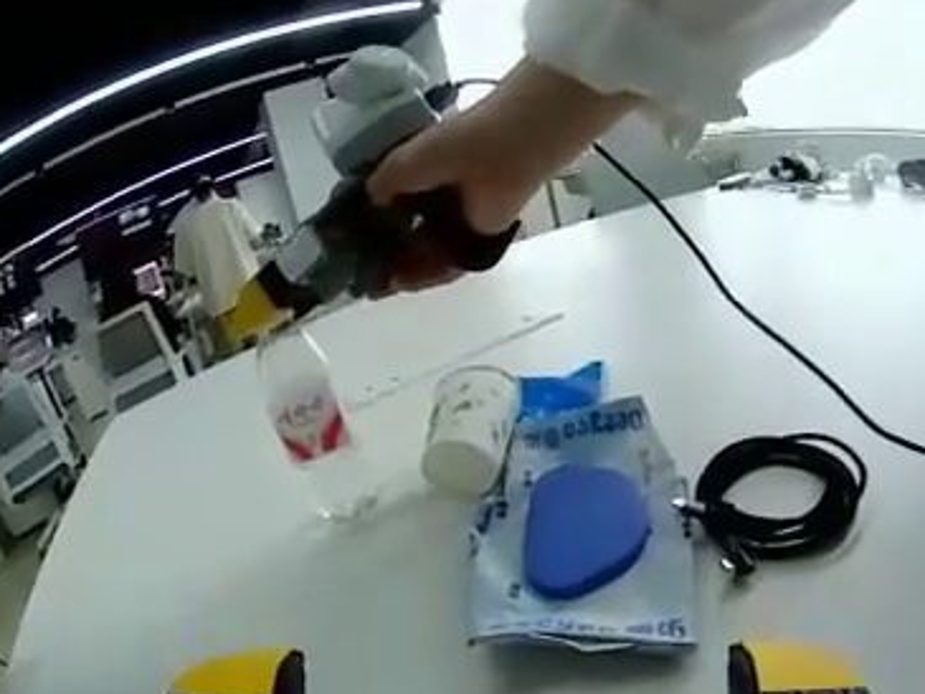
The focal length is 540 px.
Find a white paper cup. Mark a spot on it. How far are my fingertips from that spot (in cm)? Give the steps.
Where the fingertips would meet: at (505, 623), depth ≈ 12.4 cm
White paper cup: at (475, 398), depth ≈ 37.6 cm
Forward = object depth − fingertip depth = 37.6 − 12.4 = 25.2 cm
Right of the fingertips ≈ -2.6 cm
Down from the fingertips ≈ -6.4 cm
Total distance = √(forward² + right² + down²) = √(25.2² + (-2.6)² + (-6.4)²) = 26.1 cm
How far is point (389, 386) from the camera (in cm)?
61.9
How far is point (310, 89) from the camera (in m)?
4.803
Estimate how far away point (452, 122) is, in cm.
24.5
